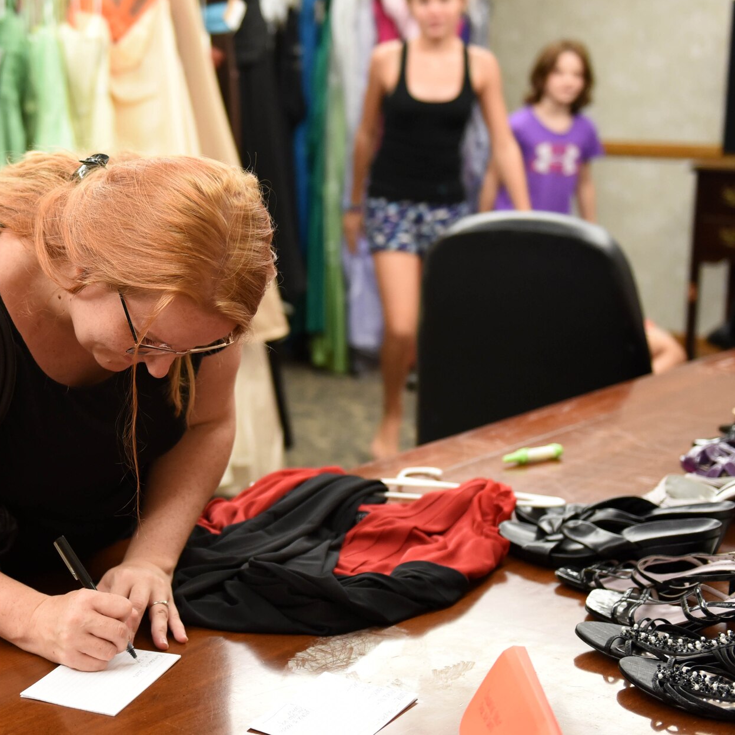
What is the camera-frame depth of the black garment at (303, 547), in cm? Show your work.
Edge pixels: (183, 620), (454, 569)
True span across the line of sight ≈ 31.5 cm
Apparent span = √((454 - 183)² + (620 - 569)²) = 276 px
Focal length ≈ 1100 px
Depth = focal length × true span / apparent span = 1100 × 31.5 / 276 = 125.5 cm
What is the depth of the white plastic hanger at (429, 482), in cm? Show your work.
Edge pixels: (388, 486), (559, 497)
True span across the line of sight ≈ 24.7 cm
Apparent span = √((559 - 388)² + (497 - 486)²) = 171 px
Depth = focal length × true span / apparent span = 1100 × 24.7 / 171 = 158.9 cm
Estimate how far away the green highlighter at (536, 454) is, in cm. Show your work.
Edge pixels: (501, 460), (563, 450)
True span across the line of sight ≈ 9.8 cm
Apparent span = √((563 - 501)² + (460 - 450)²) = 63 px
Depth = focal length × true span / apparent span = 1100 × 9.8 / 63 = 171.1 cm
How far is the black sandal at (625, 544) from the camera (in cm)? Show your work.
Edge pixels: (503, 537), (722, 534)
True span across the line of sight ≈ 26.4 cm
Apparent span = √((722 - 503)² + (537 - 534)²) = 219 px
Depth = focal length × true span / apparent span = 1100 × 26.4 / 219 = 132.6 cm
